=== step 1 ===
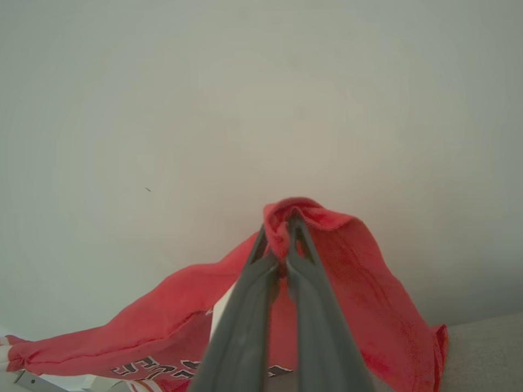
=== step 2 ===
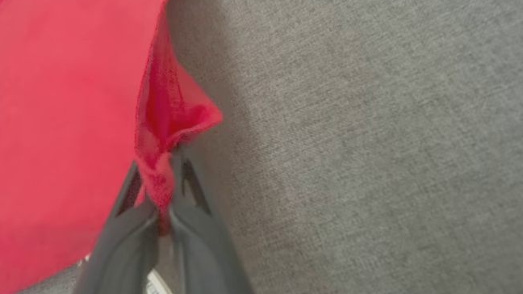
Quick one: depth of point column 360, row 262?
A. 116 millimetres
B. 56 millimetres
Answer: A. 116 millimetres
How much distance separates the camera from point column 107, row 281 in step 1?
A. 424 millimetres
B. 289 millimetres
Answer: A. 424 millimetres
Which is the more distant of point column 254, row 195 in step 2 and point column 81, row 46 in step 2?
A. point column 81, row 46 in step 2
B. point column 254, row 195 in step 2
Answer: A. point column 81, row 46 in step 2
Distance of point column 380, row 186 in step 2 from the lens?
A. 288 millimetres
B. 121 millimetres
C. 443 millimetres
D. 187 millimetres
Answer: B. 121 millimetres
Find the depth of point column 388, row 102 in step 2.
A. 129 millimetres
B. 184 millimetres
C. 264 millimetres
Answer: A. 129 millimetres
